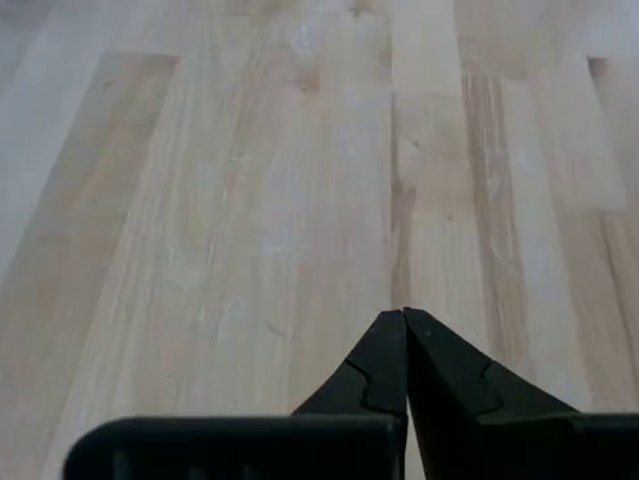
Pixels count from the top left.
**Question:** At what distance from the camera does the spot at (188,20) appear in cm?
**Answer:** 30.2

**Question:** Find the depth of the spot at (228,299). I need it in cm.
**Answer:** 20.9

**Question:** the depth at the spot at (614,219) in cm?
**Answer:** 22.4

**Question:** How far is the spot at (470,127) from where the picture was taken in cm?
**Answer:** 25.6

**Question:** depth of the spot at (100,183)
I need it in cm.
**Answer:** 24.1

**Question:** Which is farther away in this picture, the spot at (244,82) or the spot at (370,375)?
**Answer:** spot at (244,82)

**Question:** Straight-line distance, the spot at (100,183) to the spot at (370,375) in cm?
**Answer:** 21.9

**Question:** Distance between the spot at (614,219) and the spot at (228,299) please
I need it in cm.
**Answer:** 21.1

